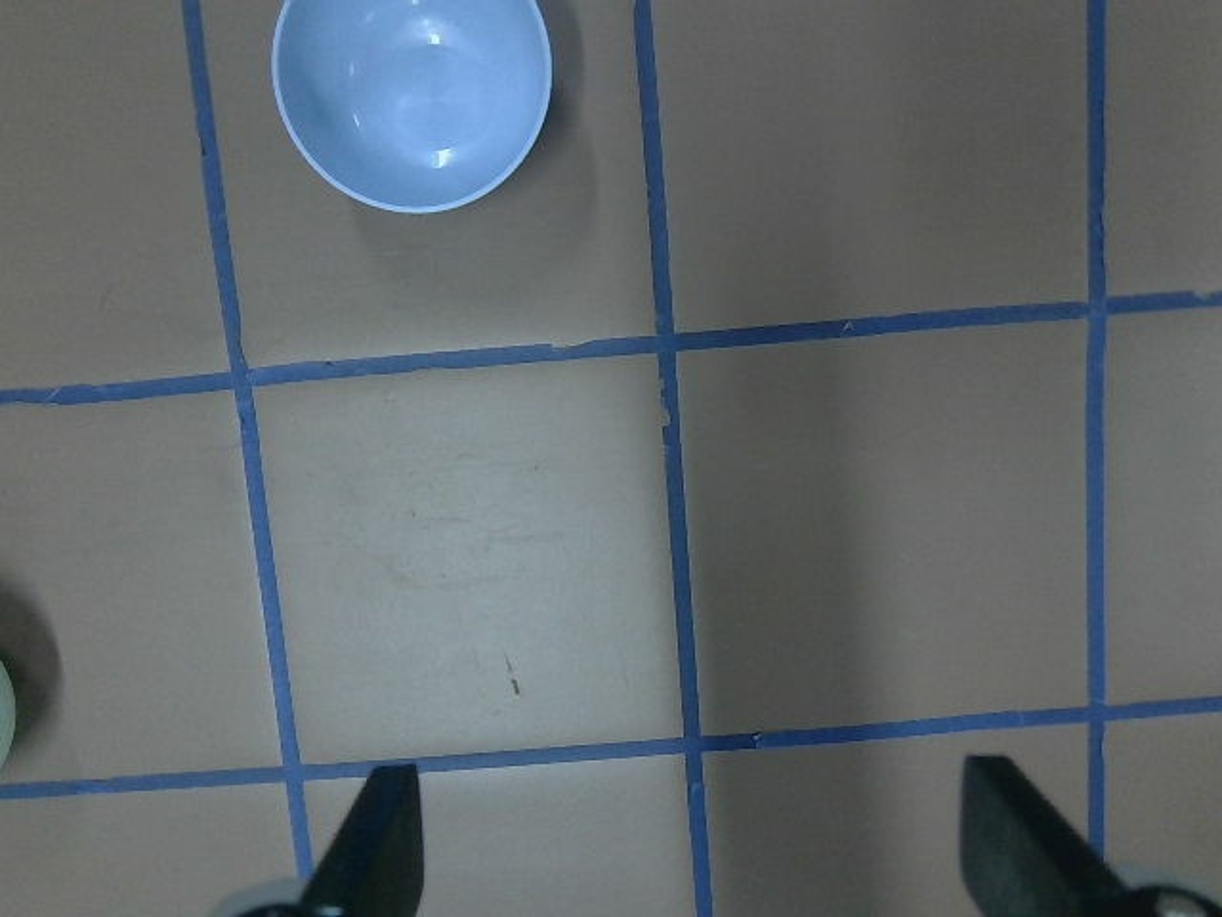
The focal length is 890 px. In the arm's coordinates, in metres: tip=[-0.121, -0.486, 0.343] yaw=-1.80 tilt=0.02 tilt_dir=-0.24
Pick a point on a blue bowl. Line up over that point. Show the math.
Blue bowl: pixel (413, 100)
Going straight down, the gripper lands at: (642, 505)
Gap right in the image ≈ -0.119 m
Gap up in the image ≈ 0.224 m
Image right, in the arm's axes = (cos(yaw), sin(yaw)) = (cos(-1.80), sin(-1.80)) = (-0.227, -0.974)
Image up, in the arm's axes = (-sin(yaw), cos(yaw)) = (0.974, -0.227)
Move = gap right · image right + gap up · image up = -0.119 · (-0.227, -0.974) + 0.224 · (0.974, -0.227) = (0.245, 0.065) m
Goal = tip + move = (-0.121, -0.486) + (0.245, 0.065) = (0.124, -0.421) m
Distance to move = √(0.245² + 0.065²) = 0.253 m
Lined up before moving (within 0.02 m)? 0.253 ≥ 0.02, so no
